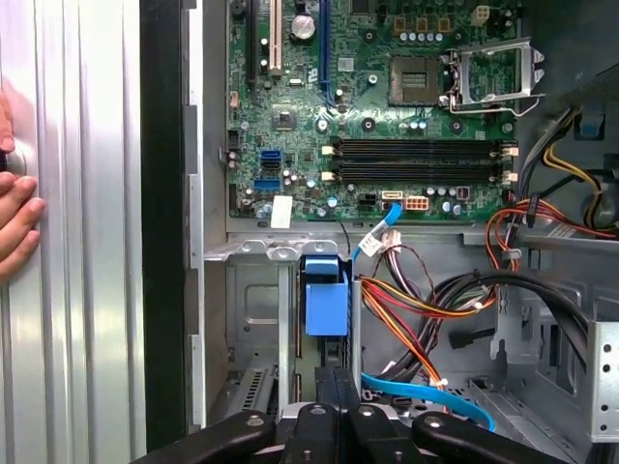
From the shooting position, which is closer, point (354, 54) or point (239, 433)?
point (239, 433)

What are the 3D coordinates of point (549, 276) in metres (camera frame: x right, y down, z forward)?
(0.178, 0.030, 0.281)

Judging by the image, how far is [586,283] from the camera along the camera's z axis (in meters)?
0.242

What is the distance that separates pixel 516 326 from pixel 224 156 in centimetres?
27.3

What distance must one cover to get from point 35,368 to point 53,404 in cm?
3.8

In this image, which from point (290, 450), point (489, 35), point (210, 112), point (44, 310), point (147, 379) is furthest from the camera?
point (44, 310)

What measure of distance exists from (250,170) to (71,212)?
0.176m

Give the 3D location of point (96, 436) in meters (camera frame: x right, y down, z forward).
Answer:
(-0.205, 0.192, 0.363)

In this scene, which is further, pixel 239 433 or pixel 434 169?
pixel 434 169

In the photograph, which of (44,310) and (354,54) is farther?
(44,310)

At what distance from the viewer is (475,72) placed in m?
0.327

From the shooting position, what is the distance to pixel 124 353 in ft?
1.181

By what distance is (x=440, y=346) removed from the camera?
0.355 meters

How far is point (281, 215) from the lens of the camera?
0.272 metres

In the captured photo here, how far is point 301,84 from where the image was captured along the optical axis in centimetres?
32.8

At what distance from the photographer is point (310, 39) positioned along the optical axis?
1.066 feet

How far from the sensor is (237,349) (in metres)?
0.353

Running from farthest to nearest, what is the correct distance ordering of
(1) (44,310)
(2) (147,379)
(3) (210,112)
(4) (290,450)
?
1. (1) (44,310)
2. (3) (210,112)
3. (2) (147,379)
4. (4) (290,450)

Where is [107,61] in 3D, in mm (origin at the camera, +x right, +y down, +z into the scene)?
(-184, -160, 345)

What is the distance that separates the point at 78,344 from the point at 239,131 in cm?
25.1

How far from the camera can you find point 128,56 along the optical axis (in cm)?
34.4

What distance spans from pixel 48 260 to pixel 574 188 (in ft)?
1.595

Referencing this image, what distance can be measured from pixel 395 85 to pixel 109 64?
25.8 centimetres
